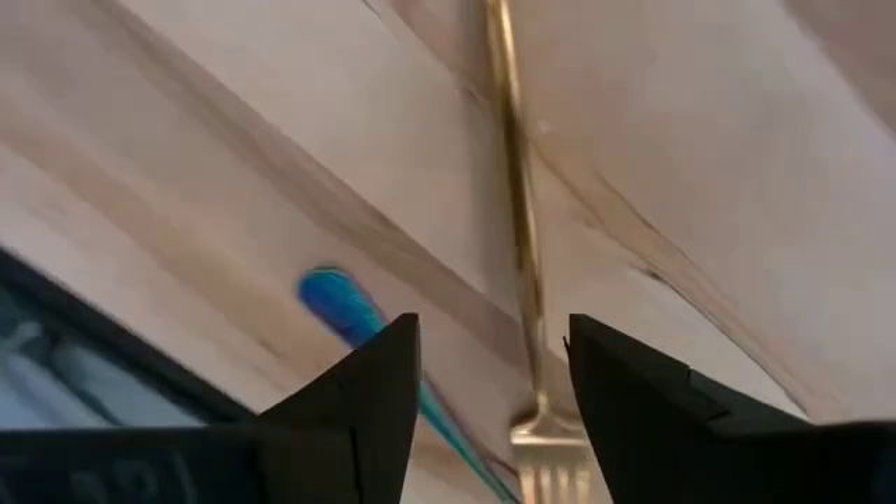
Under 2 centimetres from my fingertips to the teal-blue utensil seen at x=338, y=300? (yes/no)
no
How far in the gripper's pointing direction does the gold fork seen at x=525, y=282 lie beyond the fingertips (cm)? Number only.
1.4
